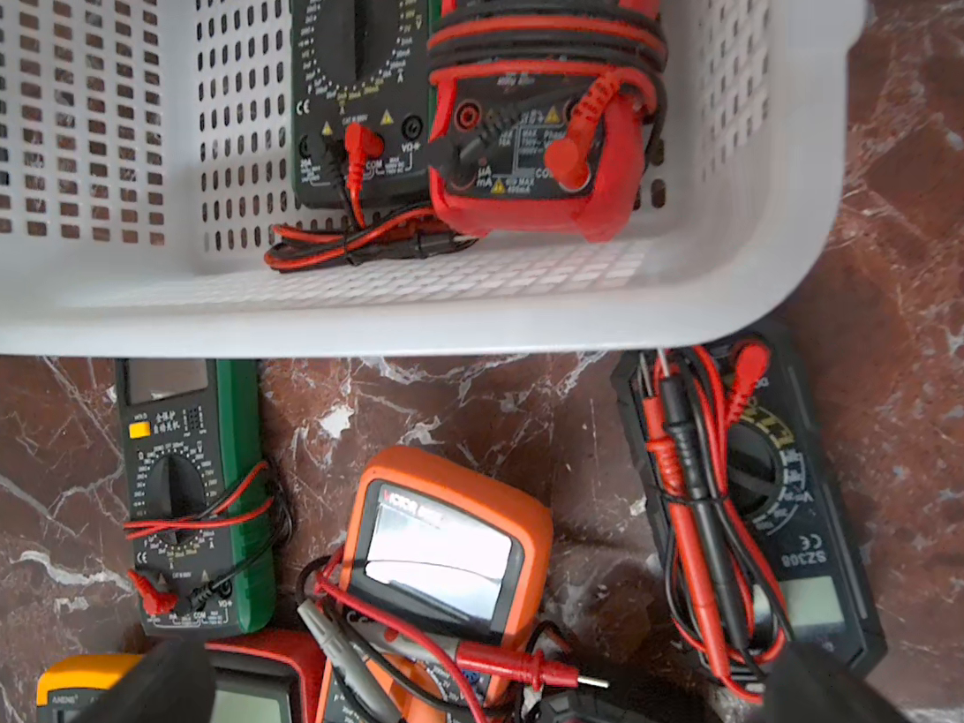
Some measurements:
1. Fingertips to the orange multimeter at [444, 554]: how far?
approx. 14.2 cm
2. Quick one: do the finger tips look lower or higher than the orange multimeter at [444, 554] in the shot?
lower
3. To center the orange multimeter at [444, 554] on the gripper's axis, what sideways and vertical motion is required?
left: 1.7 cm, down: 9.1 cm
